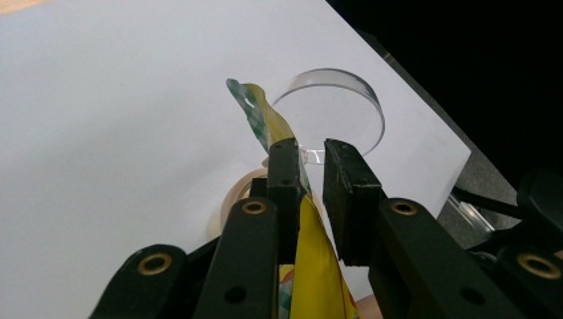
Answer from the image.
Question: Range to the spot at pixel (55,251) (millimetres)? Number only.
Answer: 235

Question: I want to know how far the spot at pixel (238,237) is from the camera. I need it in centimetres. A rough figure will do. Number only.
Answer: 6

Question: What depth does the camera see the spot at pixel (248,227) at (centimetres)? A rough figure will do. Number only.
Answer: 7

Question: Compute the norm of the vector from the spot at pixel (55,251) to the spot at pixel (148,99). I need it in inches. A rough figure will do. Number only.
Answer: 6

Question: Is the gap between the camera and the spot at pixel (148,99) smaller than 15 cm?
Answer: no

